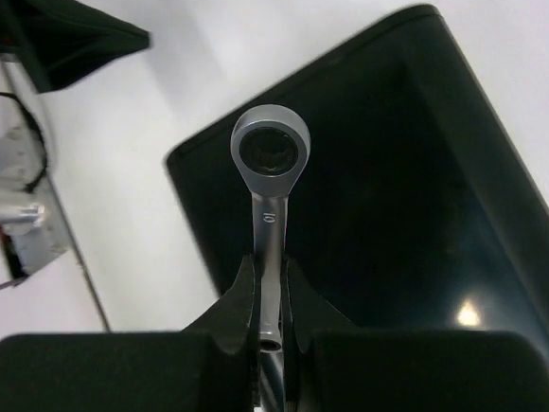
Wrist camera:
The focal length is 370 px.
Input: Is a wrench in the frame? Return a boolean.
Output: true
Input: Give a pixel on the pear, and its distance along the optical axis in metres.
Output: not in this picture
